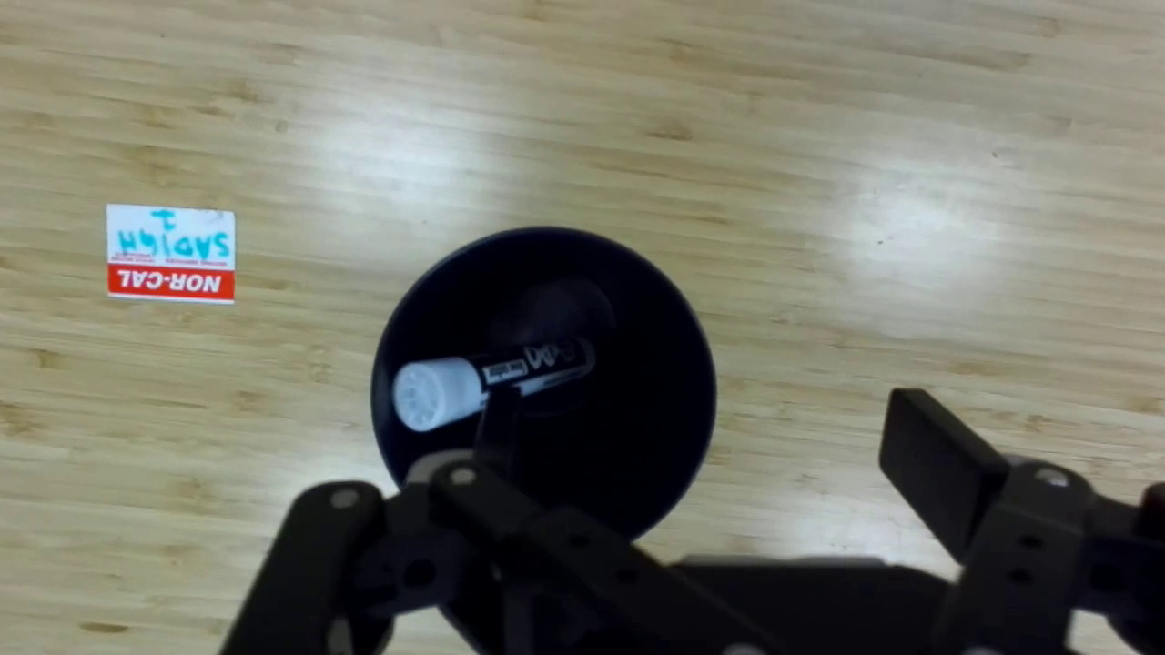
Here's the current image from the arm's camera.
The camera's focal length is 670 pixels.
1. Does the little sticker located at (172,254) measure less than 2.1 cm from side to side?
No
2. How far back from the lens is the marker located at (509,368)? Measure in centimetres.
20.1 cm
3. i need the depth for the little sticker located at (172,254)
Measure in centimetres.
27.3 cm
